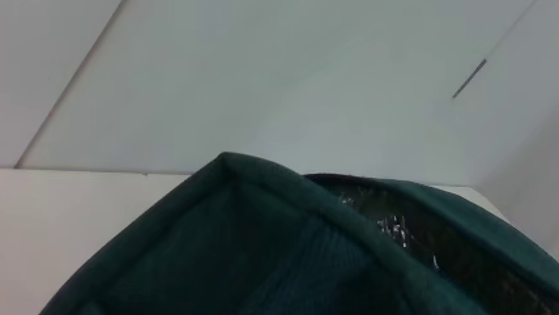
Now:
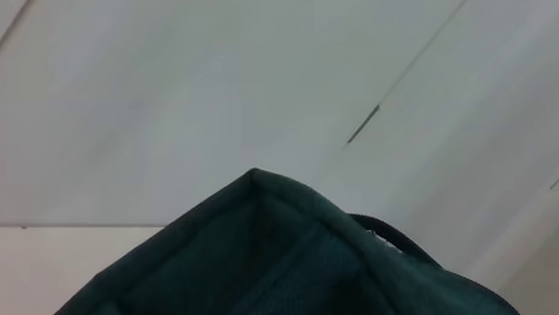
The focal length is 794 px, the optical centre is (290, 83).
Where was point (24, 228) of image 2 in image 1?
[143, 175]
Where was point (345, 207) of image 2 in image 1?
[447, 163]
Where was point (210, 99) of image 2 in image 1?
[320, 51]
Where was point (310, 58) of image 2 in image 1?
[418, 9]
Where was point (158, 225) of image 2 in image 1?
hidden
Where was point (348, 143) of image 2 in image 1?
[452, 97]
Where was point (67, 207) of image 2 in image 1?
[183, 156]
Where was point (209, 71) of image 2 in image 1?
[319, 22]
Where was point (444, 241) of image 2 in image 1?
[546, 200]
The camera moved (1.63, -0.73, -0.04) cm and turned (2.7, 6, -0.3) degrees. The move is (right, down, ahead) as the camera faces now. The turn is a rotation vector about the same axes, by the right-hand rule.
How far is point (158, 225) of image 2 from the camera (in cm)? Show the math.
Match in image 1: hidden, so can't triangulate
Depth by eye ~ 57.7 cm
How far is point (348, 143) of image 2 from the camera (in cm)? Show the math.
Match in image 1: (452, 97)
Lens distortion: small
With the camera's turn undone = (452, 97) rotated by (-2.7, -6, 0.3) degrees = (367, 135)
Parallax in x = 367 - 348 = 19 px
Pixels from centre = 367 - 290 = 77 px
Depth = (focal length * move right - pixels from centre * move ahead) / parallax = (794 * 1.63 - 77 * (-0.04)) / 19 = (1294.22 - (-3.08)) / 19 = 1297.3 / 19 = 68.3 cm
